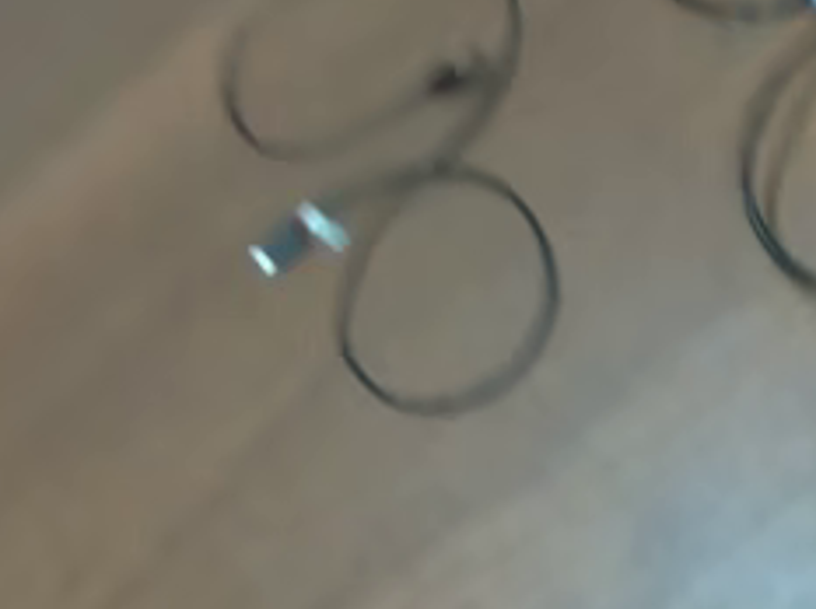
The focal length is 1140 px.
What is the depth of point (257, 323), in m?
0.581
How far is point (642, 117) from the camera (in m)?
0.540
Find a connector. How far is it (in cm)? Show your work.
Location: (306, 232)
Edges: (254, 254), (335, 221)
Span in pixels = sqrt((335 - 254)^2 + (254 - 221)^2) = 87 px
Real span: about 4.7 cm
Distance = focal length * real span / span in pixels = 1140 * 4.7 / 87 = 61.6 cm
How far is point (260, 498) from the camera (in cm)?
54.8
